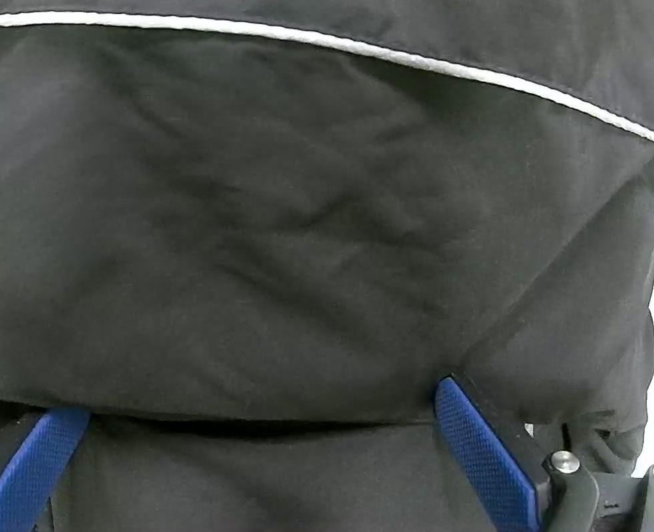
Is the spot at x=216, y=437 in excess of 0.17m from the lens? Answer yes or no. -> no
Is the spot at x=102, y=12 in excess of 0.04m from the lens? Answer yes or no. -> yes
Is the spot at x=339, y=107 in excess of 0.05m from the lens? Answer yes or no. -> yes
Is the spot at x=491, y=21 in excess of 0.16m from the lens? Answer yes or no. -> no
